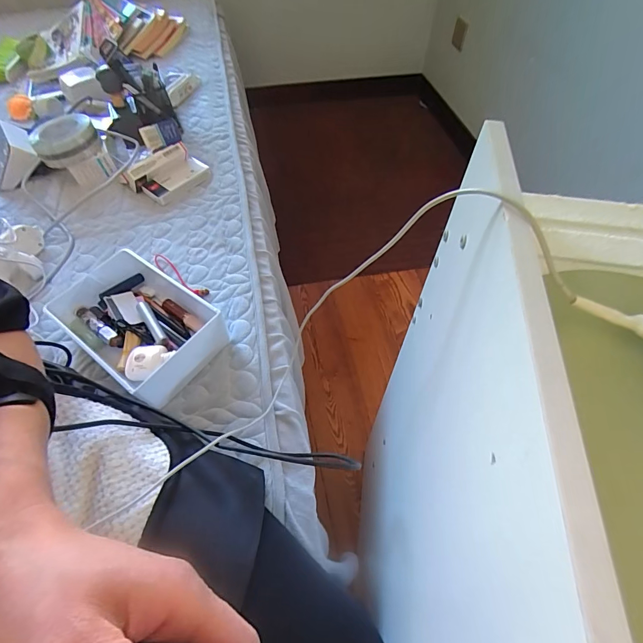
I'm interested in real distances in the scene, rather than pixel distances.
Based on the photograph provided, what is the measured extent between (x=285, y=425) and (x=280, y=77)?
1.97 m

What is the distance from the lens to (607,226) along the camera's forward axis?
0.922 feet

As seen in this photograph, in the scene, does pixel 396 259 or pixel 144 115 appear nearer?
pixel 144 115

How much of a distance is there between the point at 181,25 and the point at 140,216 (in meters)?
0.81

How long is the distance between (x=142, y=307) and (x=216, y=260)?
0.15m

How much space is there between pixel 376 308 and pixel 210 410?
745mm

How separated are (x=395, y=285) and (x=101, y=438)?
0.98 meters

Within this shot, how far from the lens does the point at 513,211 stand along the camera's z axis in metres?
0.21

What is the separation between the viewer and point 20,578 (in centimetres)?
14.2

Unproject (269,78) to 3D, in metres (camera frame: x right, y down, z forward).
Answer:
(-0.267, -1.241, 1.933)

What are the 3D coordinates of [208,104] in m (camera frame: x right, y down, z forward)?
(-0.277, -0.534, 0.932)

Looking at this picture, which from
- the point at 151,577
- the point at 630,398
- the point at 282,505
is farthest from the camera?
the point at 282,505

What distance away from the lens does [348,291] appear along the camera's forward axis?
117.4cm

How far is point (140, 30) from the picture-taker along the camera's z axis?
1.12 metres

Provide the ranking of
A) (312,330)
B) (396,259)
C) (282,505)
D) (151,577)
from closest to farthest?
(151,577)
(282,505)
(312,330)
(396,259)

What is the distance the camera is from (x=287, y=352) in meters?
0.55

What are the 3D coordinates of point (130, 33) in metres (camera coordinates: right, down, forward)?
(-0.569, -0.857, 1.128)

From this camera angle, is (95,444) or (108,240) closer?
(95,444)

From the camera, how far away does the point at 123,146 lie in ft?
2.76

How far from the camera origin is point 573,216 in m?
0.29

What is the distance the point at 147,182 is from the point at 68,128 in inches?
8.22

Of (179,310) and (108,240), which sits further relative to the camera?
(108,240)

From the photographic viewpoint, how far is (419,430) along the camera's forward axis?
37.8 cm
